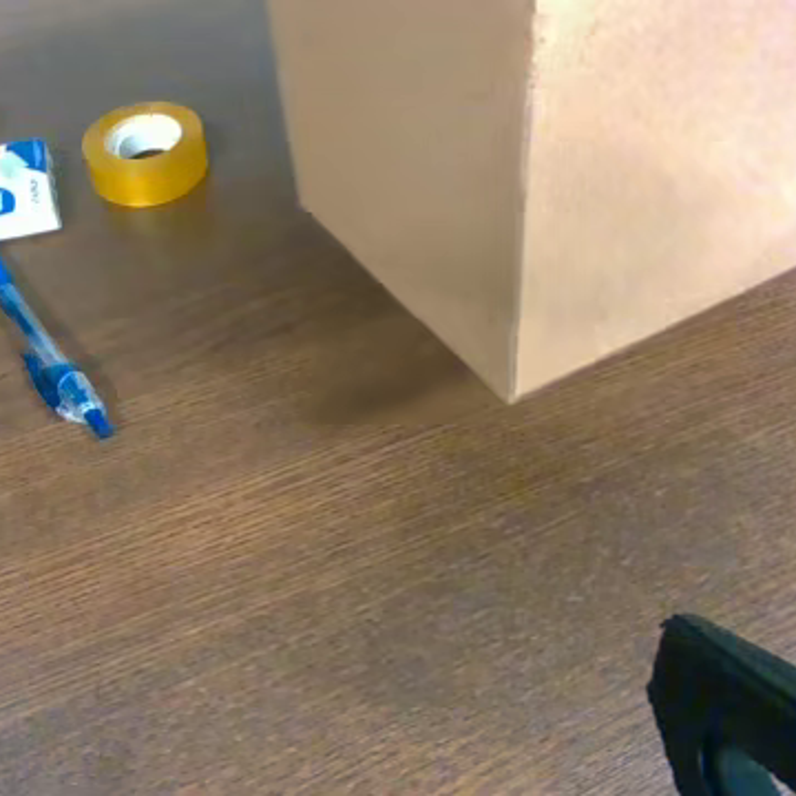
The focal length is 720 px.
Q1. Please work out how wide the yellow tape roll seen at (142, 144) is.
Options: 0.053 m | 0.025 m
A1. 0.053 m

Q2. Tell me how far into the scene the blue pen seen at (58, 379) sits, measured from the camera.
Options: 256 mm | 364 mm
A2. 256 mm

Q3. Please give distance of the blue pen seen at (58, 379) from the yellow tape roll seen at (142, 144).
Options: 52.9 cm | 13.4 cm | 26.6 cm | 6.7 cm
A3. 13.4 cm

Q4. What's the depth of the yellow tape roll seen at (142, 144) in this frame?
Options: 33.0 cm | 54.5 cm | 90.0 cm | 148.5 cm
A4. 33.0 cm

